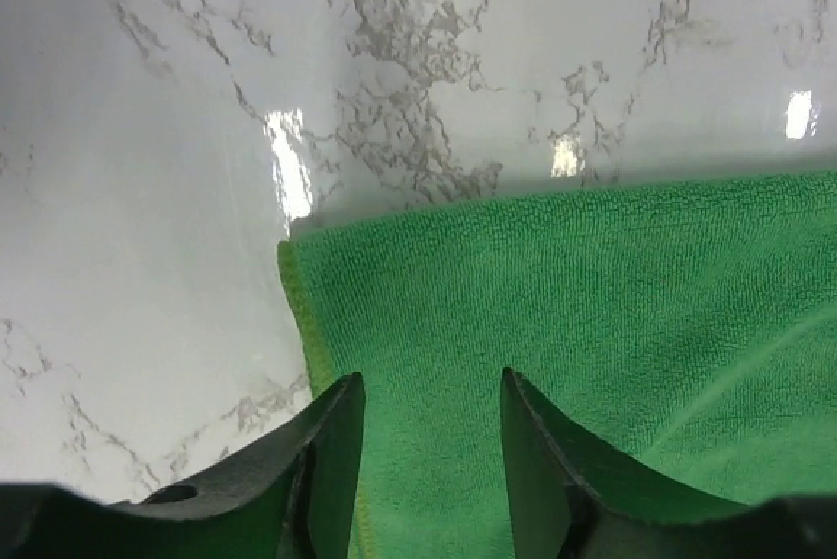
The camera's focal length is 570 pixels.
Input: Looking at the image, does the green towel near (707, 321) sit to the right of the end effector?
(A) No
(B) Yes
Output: B
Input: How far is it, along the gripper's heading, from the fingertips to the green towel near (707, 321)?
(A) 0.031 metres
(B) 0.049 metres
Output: A
